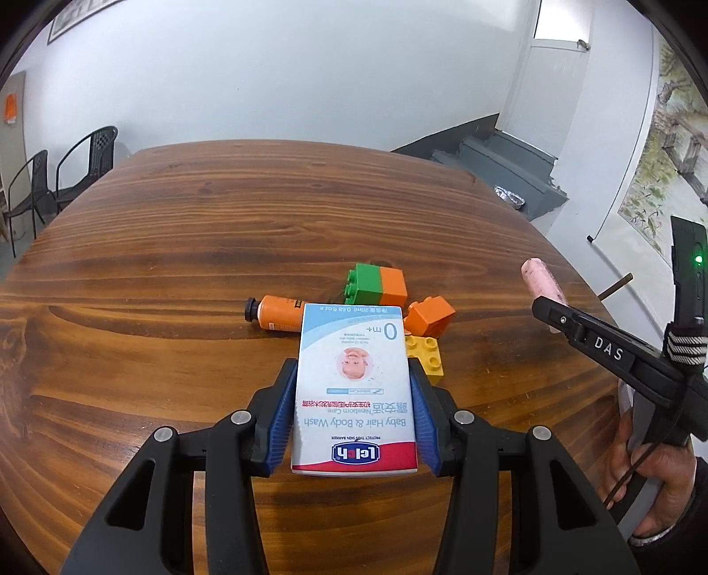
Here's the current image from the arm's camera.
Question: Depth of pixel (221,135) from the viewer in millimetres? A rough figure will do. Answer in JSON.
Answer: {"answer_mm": 1437}

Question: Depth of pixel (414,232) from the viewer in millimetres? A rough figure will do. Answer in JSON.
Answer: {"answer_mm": 336}

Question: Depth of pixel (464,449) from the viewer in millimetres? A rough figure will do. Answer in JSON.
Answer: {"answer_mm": 64}

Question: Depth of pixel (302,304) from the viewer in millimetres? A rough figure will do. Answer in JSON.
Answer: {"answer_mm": 180}

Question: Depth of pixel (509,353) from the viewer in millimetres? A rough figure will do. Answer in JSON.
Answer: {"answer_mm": 215}

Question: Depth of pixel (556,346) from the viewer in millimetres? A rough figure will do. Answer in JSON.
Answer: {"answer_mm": 231}

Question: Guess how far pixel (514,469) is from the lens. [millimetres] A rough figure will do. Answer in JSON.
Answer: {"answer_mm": 61}

